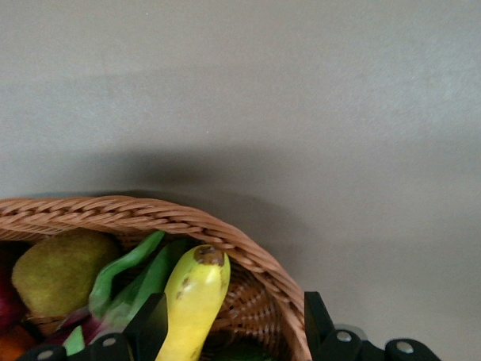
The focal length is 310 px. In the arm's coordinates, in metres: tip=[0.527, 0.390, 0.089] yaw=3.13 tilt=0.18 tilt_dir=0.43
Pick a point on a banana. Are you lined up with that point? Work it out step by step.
Banana: pixel (198, 283)
Going straight down, the gripper lands at: (259, 243)
Gap right in the picture ≈ -0.020 m
Gap up in the picture ≈ 0.010 m, ignoring height (the point only appears below the landing spot because of the viewpoint)
Picture right, in the arm's axes = (cos(yaw), sin(yaw)) = (cos(3.13), sin(3.13)) = (-1.000, 0.012)
Picture up, in the arm's axes = (-sin(yaw), cos(yaw)) = (-0.012, -1.000)
Move = gap right × picture right + gap up × picture up = -0.020 × (-1.000, 0.012) + 0.010 × (-0.012, -1.000) = (0.020, -0.010) m
New position = tip + move = (0.527, 0.390) + (0.020, -0.010) = (0.547, 0.380) m
Length of the move = √(0.020² + (-0.010)²) = 0.022 m
Lined up (within 0.02 m)? 0.022 ≥ 0.02, so no
